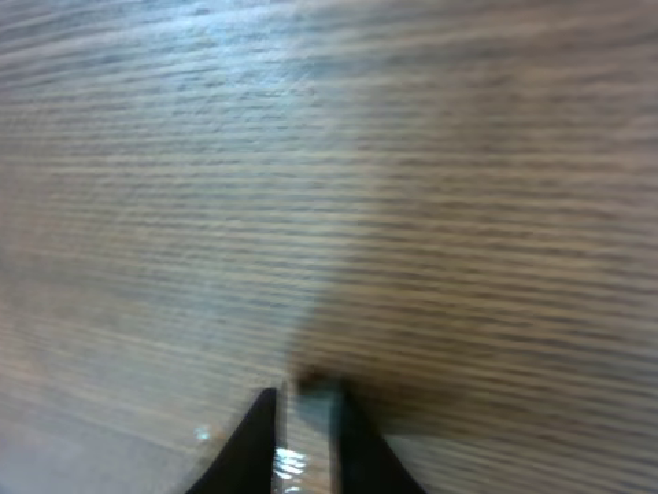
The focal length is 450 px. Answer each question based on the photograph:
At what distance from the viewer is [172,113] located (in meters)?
0.080

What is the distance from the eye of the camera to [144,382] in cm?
12.1

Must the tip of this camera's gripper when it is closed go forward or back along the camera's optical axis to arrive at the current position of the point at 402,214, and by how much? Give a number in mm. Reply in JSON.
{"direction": "back", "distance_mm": 22}

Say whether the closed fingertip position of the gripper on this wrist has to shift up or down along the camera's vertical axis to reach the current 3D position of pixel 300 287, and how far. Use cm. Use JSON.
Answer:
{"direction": "up", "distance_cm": 2.7}

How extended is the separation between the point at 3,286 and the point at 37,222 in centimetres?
3.4

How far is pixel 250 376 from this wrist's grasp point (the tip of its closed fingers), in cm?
1.7

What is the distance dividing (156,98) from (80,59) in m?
0.018

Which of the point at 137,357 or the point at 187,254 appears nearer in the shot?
the point at 187,254

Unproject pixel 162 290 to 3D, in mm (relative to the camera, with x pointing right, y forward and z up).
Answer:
(-39, 102, -10)

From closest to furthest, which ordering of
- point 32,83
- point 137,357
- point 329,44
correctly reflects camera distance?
1. point 329,44
2. point 32,83
3. point 137,357

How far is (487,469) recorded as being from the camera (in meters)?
0.091

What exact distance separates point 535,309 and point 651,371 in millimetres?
20

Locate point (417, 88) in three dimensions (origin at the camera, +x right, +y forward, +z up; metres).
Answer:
(0.013, 0.064, 0.023)

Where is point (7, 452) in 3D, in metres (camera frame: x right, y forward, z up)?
(-0.135, 0.179, -0.086)

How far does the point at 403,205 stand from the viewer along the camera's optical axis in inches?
2.86

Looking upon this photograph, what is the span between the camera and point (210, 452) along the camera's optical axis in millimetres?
123

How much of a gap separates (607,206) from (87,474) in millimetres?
184

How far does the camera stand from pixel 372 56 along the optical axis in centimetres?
6.5

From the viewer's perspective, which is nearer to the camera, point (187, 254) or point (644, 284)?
point (644, 284)

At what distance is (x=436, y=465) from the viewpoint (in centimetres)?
9.5

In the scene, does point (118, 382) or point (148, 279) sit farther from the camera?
point (118, 382)

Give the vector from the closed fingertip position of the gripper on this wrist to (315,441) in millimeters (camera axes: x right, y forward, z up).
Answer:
(1, 11, -12)

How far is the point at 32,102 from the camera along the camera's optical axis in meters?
0.091

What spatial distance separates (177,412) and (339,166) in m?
0.087

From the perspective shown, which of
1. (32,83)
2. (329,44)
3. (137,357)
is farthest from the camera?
(137,357)

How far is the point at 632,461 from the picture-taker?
79mm

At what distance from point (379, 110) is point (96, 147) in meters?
0.060
